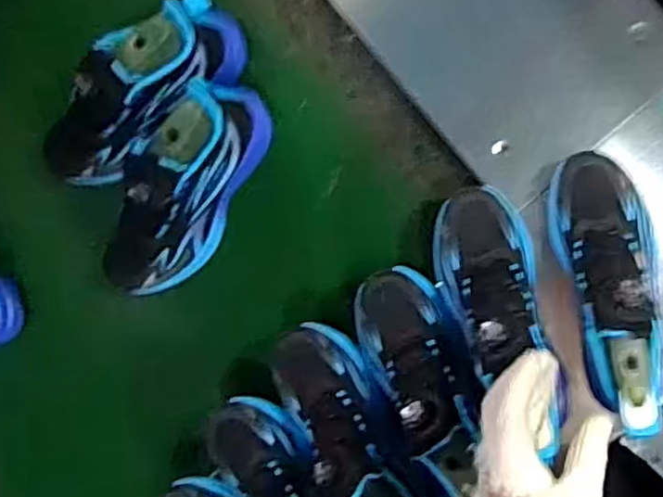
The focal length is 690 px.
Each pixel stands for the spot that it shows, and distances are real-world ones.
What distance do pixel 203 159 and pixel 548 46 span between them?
1.174 ft

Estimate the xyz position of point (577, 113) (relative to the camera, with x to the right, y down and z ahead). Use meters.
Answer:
(0.245, -0.134, 0.659)

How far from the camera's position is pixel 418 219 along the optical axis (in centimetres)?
74.3

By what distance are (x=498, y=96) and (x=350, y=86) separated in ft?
0.536

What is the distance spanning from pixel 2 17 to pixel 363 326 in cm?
52.8

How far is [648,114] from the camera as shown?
2.102ft

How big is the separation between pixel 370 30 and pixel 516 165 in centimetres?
21.0

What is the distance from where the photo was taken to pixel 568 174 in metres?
0.611

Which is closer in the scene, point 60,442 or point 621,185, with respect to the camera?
point 621,185

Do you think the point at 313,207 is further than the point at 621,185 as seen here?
Yes

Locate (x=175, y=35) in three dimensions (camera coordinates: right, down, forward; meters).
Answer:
(-0.140, -0.202, 0.709)

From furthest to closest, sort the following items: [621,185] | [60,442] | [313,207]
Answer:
[60,442]
[313,207]
[621,185]

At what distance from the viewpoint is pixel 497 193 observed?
25.68 inches

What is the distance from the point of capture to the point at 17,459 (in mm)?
885

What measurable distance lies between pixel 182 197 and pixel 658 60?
48.9cm

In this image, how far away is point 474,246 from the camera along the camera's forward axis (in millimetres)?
640

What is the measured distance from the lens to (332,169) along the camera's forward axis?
0.764 m

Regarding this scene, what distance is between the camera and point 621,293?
52.6 cm

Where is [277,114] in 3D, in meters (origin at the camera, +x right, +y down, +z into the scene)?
(-0.051, -0.145, 0.787)

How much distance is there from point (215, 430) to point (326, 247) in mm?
226

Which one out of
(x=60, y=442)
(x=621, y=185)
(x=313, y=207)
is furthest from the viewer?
(x=60, y=442)

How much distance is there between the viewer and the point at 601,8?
0.645 meters
